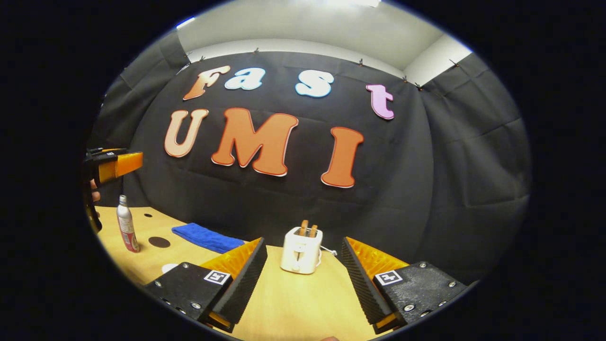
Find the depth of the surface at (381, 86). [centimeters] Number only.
74.1
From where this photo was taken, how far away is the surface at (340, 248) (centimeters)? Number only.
69.9
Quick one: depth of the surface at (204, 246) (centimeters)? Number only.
44.4
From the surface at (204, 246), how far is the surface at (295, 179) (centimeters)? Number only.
51.9
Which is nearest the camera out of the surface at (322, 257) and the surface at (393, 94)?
surface at (322, 257)
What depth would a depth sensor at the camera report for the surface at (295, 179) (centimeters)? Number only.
67.4
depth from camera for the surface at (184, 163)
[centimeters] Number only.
61.0
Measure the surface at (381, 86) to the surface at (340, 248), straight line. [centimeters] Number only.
113.3
